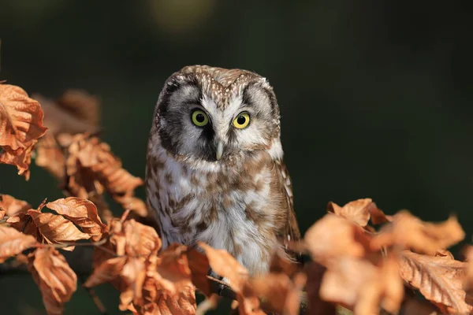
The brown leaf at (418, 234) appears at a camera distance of 30.3 in.
